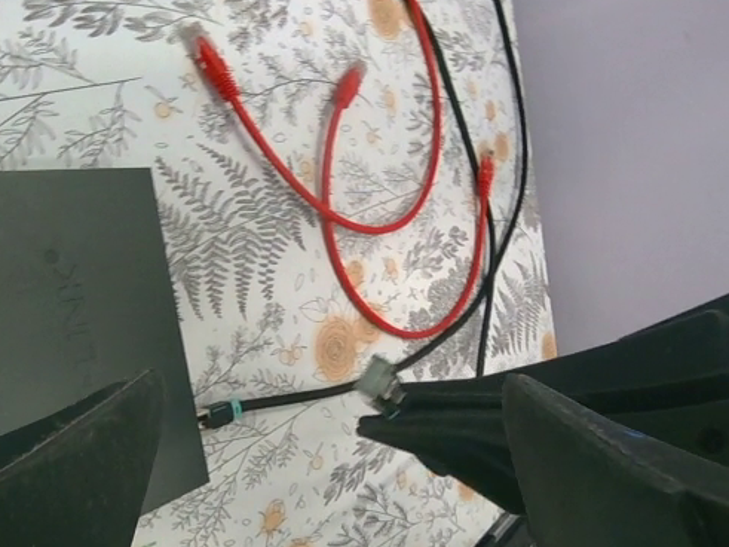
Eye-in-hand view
Question: Going by the photo, to move the dark-grey switch box at (40, 274) to where the red plug at (198, 46) is, would you go right or left?
Answer: Right.

Question: Image-space vertical direction of the red plug at (198, 46) relative to the dark-grey switch box at (40, 274): up or down?
Answer: Up.

Question: Would advancing the gripper 4 cm along its pointing direction leave the fingertips short of the point level with the dark-grey switch box at (40, 274)?
Answer: Yep.

